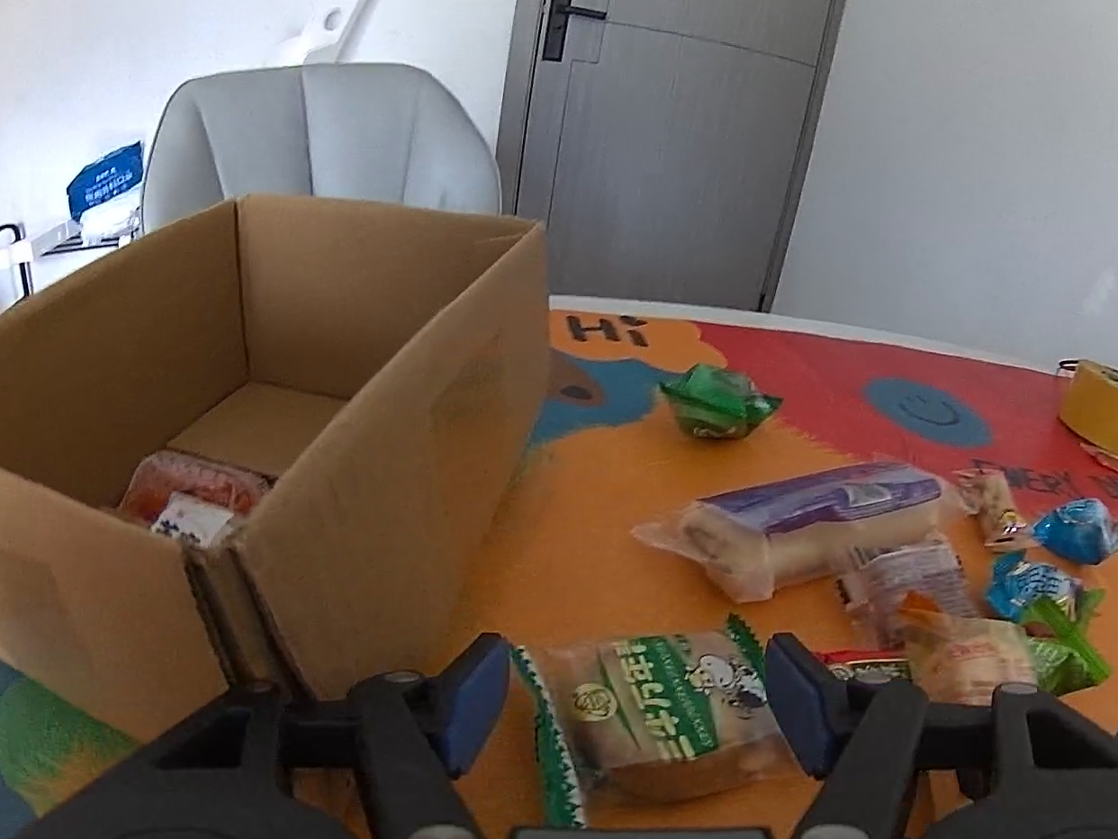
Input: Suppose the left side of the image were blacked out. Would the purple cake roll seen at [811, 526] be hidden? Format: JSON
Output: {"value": "no"}
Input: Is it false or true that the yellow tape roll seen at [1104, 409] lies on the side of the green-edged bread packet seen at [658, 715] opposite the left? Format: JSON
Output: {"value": "true"}
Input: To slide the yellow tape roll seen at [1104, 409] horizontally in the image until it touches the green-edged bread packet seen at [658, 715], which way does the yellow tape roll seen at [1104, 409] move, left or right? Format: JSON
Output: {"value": "left"}
